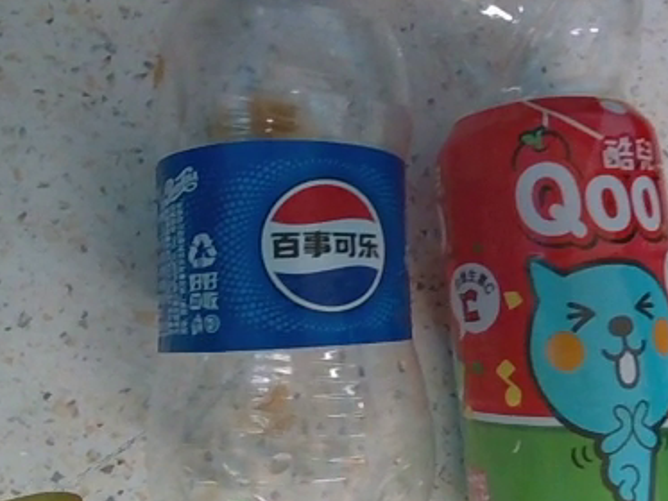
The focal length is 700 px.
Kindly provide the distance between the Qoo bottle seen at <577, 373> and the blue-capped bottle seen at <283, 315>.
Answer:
68 mm
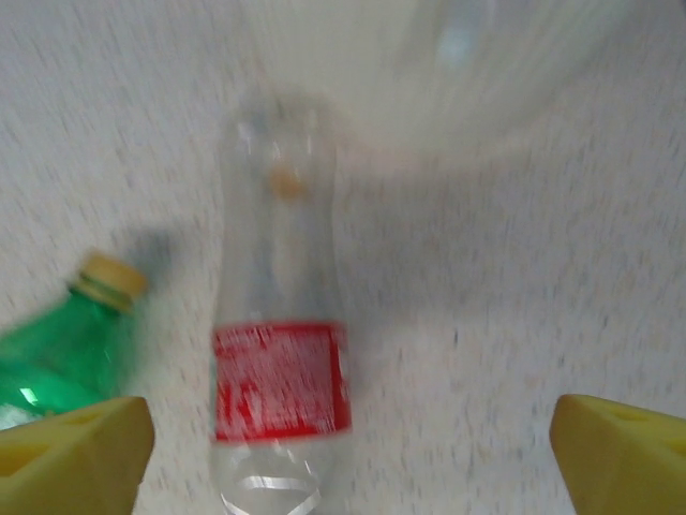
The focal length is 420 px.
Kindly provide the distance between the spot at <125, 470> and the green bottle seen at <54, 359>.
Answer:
124 mm
